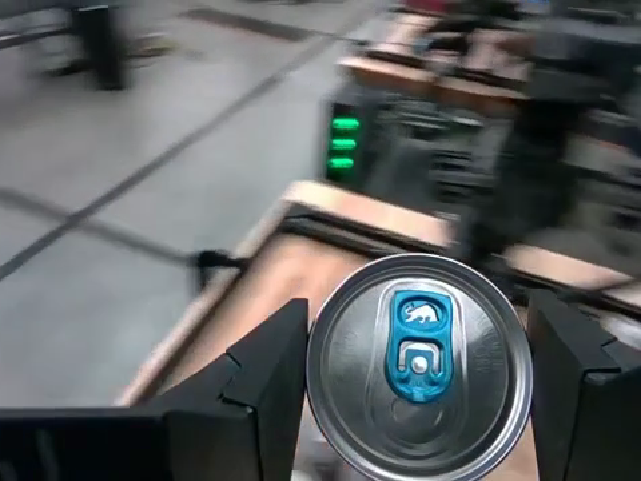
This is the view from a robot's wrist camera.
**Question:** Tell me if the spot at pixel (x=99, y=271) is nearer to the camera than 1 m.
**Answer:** nope

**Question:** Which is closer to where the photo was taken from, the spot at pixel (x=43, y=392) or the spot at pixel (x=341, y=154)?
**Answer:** the spot at pixel (x=43, y=392)

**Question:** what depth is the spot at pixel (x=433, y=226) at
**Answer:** approximately 0.88 m

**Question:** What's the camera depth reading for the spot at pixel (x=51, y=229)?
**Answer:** approximately 2.16 m

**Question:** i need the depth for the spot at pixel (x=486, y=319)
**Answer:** approximately 0.09 m

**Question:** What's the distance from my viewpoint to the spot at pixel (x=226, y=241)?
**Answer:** approximately 2.17 m

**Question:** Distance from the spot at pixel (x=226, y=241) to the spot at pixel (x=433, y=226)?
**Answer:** approximately 1.47 m

